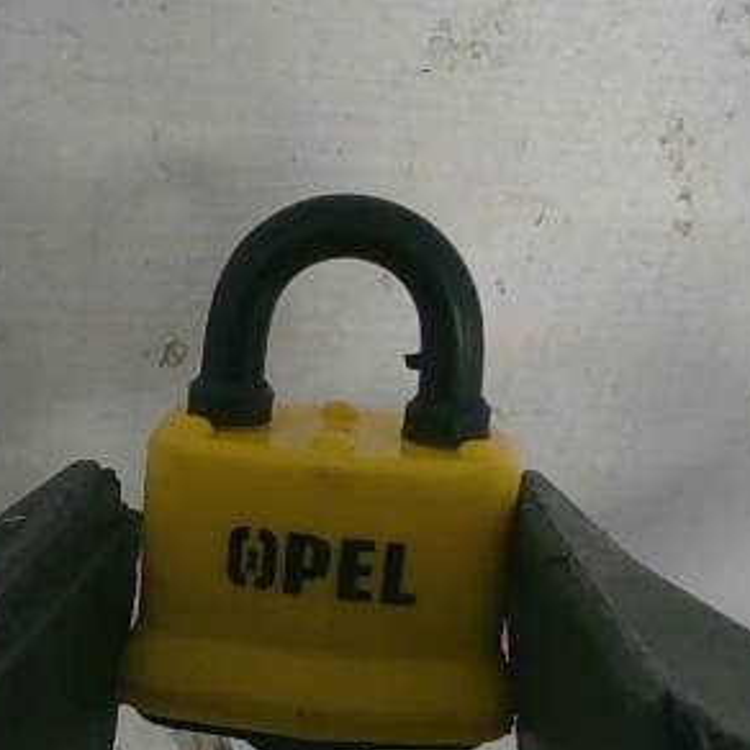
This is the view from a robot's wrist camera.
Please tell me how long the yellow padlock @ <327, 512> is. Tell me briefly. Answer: Somewhere around 6.3 cm.
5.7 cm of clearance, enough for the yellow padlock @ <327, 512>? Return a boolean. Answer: true
